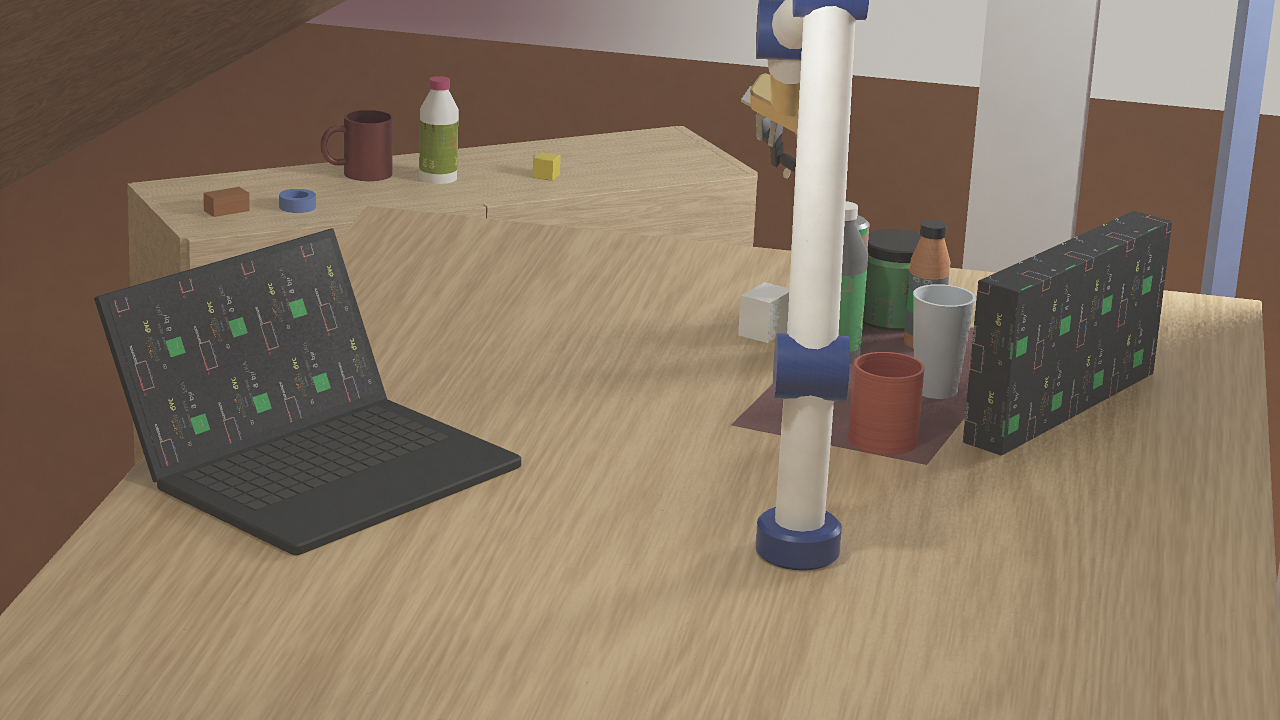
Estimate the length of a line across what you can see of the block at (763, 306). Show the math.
Real size ~ 7.1 cm
Endpoints: (762, 341), (765, 282)
Apparent size = sqrt((765 - 762)**2 + (341 - 282)**2) = 59 px
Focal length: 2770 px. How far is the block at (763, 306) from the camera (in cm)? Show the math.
Distance from the camera = focal length * real size / apparent size = 2770 * 7.1 / 59 = 333.3 cm
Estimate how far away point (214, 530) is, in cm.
267.5
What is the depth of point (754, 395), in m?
3.05
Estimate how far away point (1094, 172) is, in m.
6.91
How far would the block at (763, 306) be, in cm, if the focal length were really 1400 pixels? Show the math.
Distance from the camera = focal length * real size / apparent size = 1400 * 7.1 / 59 = 168.5 cm
